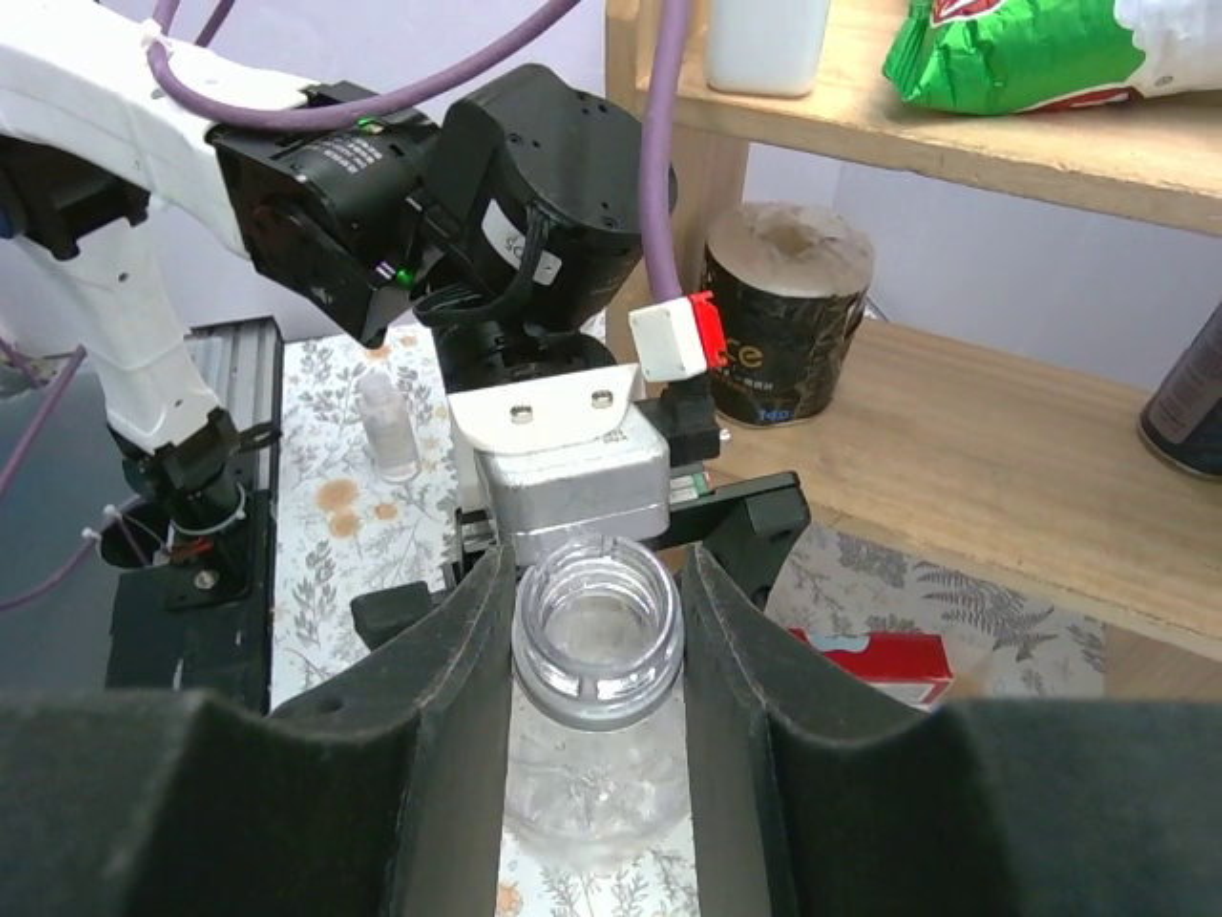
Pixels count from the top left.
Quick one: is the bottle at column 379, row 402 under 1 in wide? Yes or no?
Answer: No
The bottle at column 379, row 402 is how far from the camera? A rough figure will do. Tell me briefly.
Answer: About 26 in.
